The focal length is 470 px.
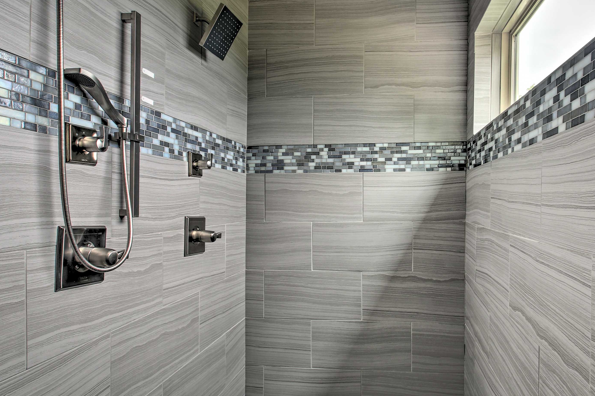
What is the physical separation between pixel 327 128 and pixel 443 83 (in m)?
0.68

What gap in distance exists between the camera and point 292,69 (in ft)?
8.71

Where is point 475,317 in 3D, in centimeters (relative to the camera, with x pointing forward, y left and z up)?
(225, -83, -56)

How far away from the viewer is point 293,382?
2665 millimetres

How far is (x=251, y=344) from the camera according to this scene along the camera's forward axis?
8.84 ft

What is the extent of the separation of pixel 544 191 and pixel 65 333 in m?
1.32

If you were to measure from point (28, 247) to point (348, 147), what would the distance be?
72.8 inches

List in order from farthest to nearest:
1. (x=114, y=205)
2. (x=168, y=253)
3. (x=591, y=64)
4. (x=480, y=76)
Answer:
(x=480, y=76) → (x=168, y=253) → (x=114, y=205) → (x=591, y=64)

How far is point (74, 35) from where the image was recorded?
1.21m

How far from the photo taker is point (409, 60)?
2586 millimetres

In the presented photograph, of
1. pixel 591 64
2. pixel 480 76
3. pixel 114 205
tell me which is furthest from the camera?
pixel 480 76

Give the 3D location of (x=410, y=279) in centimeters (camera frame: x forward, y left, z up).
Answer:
(260, -62, -45)

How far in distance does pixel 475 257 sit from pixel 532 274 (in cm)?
89

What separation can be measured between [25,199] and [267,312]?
1.81 metres

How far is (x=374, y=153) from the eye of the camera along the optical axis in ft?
8.54

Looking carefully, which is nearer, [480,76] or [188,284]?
[188,284]

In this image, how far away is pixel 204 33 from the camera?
1978 millimetres

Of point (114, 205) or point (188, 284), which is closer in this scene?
point (114, 205)

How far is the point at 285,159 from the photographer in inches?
104

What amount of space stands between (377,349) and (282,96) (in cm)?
152

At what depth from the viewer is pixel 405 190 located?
2595 millimetres

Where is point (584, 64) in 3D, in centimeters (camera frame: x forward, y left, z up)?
(102, -62, 29)

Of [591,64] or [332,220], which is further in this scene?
[332,220]
